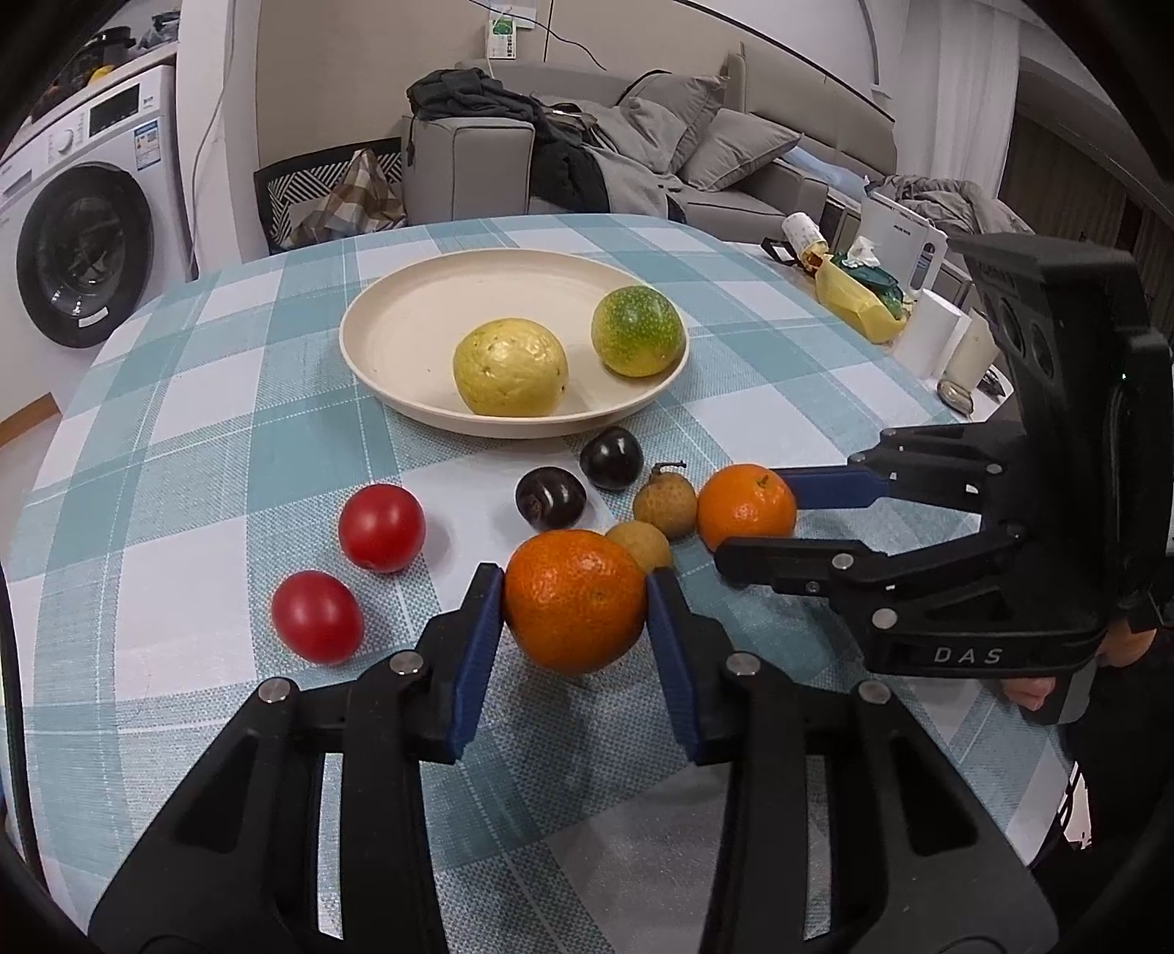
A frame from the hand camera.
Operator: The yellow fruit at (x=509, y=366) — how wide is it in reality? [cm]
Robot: Approx. 4.8 cm.
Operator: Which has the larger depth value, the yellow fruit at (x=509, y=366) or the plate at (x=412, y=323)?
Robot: The plate.
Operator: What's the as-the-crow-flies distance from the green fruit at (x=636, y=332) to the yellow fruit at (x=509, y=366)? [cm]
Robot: Approx. 7.4 cm.
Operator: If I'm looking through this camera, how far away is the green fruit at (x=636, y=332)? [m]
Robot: Approx. 0.215 m.
